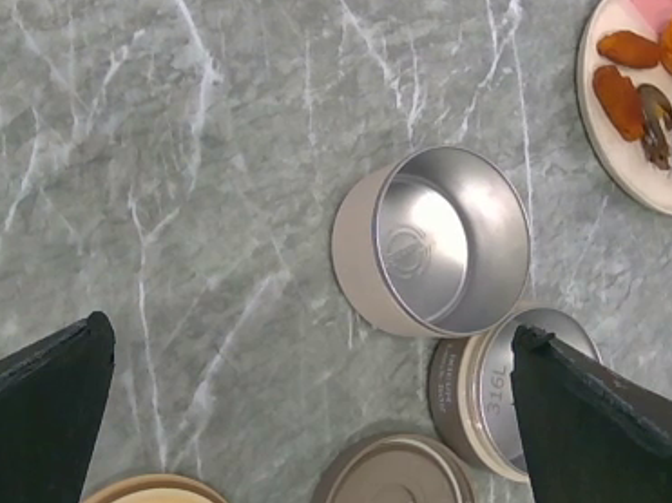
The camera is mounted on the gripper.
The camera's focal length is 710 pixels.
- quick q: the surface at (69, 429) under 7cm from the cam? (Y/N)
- N
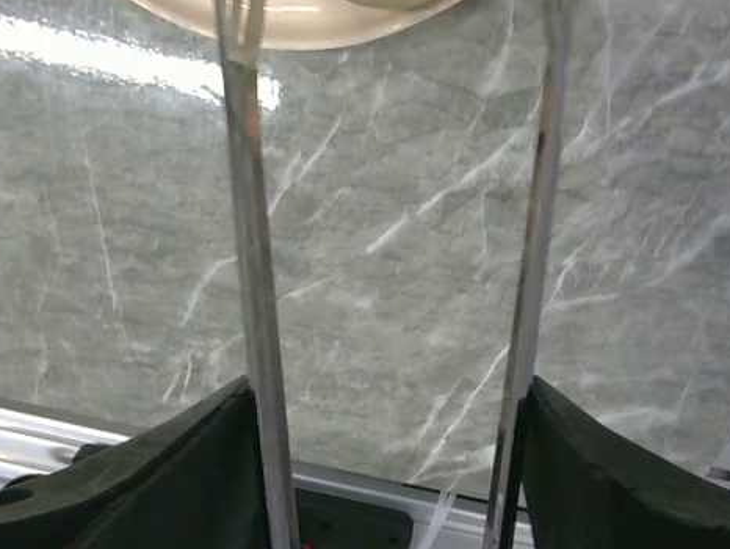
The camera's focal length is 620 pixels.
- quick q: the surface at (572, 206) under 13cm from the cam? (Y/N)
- N
